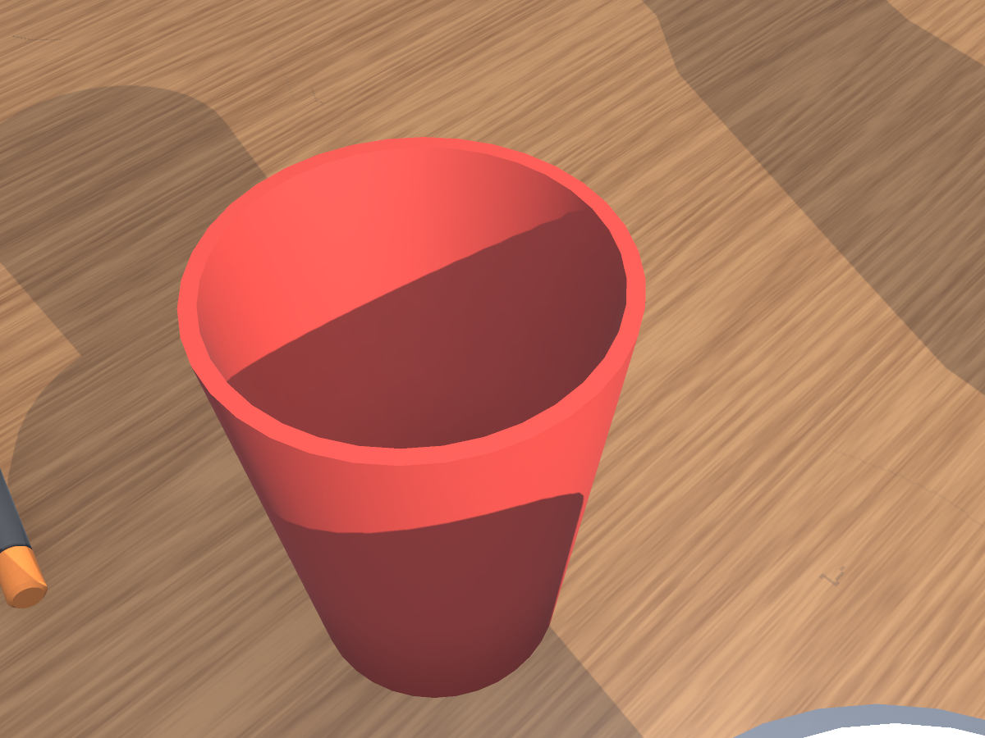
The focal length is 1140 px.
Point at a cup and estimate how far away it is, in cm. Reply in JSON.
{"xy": [419, 353], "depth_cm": 23.8}
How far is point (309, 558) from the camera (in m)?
0.197
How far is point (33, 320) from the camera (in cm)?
31.1
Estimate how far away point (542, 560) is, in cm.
20.2
